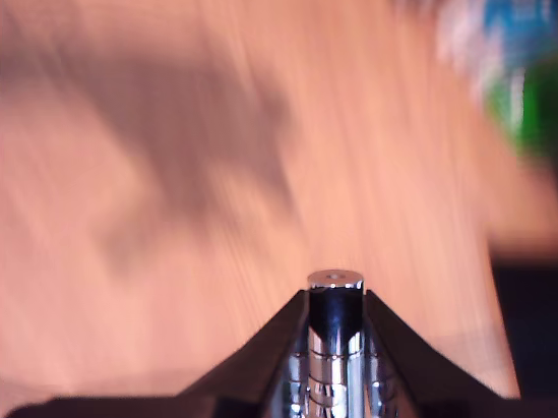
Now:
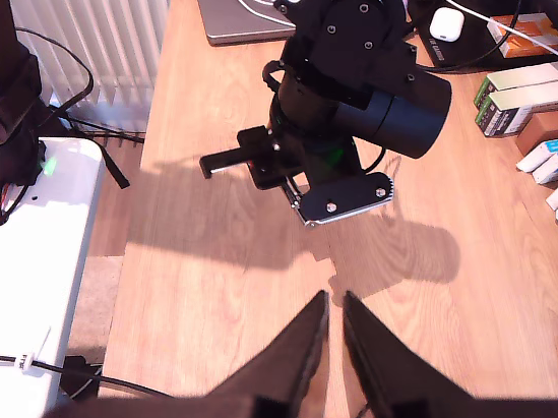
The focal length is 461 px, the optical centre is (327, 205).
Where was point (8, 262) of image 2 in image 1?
out of view
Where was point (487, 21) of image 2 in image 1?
out of view
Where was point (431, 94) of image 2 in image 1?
moved
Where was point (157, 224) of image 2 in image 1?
out of view
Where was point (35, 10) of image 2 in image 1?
out of view
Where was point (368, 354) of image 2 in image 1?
on the gripper
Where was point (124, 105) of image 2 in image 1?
out of view
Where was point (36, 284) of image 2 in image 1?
out of view
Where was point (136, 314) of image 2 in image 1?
out of view
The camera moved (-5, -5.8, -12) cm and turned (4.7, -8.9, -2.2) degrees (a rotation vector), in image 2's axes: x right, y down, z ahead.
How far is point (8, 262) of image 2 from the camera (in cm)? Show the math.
In image 1: out of view, so can't triangulate
Depth by eye ≈ 45.4 cm
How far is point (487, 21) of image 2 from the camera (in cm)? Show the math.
In image 1: out of view, so can't triangulate
Depth by eye ≈ 71.5 cm
